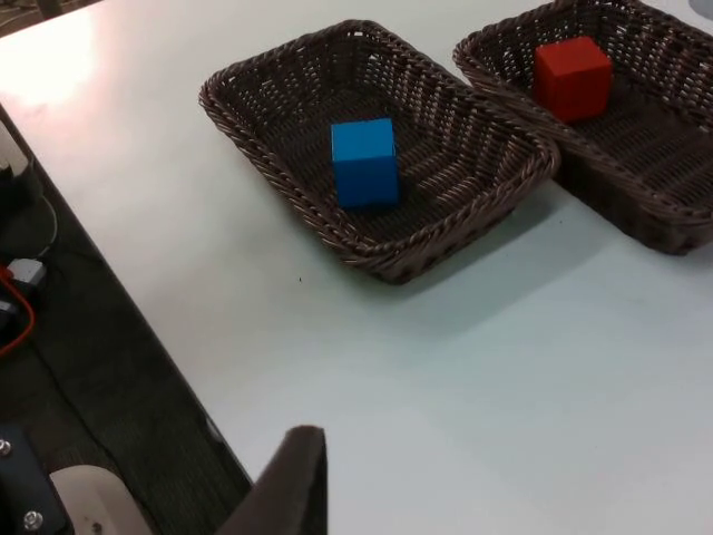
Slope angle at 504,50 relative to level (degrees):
72
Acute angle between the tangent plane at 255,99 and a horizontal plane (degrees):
70
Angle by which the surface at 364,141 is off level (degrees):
0
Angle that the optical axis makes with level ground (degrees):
47
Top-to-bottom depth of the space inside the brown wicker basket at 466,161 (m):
0.05
